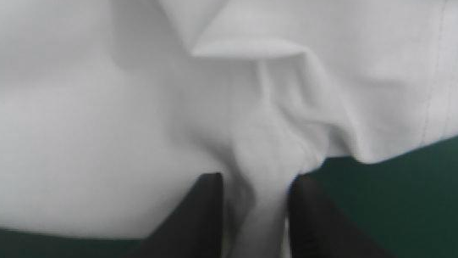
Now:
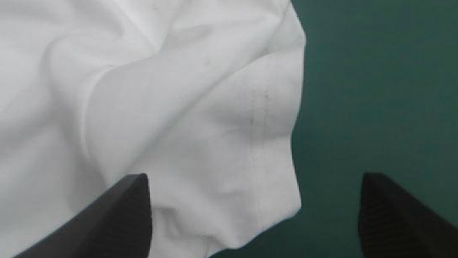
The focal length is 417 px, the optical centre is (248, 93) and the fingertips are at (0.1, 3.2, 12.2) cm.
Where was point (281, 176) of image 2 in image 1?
out of view
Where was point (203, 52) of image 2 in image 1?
out of view
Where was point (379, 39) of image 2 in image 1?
out of view
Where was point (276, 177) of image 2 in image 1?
out of view
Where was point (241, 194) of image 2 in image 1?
[401, 88]
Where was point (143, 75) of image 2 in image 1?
out of view
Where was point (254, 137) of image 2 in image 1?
out of view
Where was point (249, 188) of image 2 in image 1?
[418, 79]
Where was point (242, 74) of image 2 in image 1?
out of view
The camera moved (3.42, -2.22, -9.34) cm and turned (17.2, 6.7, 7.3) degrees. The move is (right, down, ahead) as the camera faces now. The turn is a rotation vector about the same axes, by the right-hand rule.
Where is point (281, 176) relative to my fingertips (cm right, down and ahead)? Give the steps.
Same point in image 1: out of view, so can't triangulate
Depth by eye ≈ 21.6 cm
Right of the camera = (x - centre x) · depth / focal length = (281 - 248) · 21.6 / 417 = 1.7 cm
Down from the camera = (y - centre y) · depth / focal length = (176 - 93) · 21.6 / 417 = 4.3 cm
From the fingertips = (right, down, depth) - fingertips = (1.7, 4.3, 21.6) - (0.1, 3.2, 12.2) = (1.6, 1.1, 9.4) cm
Between the fingers? no
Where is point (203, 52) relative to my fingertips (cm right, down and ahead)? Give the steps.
Same point in image 1: out of view, so can't triangulate
Depth by eye ≈ 18.8 cm
Right of the camera = (x - centre x) · depth / focal length = (203 - 248) · 18.8 / 417 = -2.0 cm
Down from the camera = (y - centre y) · depth / focal length = (52 - 93) · 18.8 / 417 = -1.8 cm
From the fingertips = (right, down, depth) - fingertips = (-2.0, -1.8, 18.8) - (0.1, 3.2, 12.2) = (-2.1, -5.0, 6.6) cm
Between the fingers? no
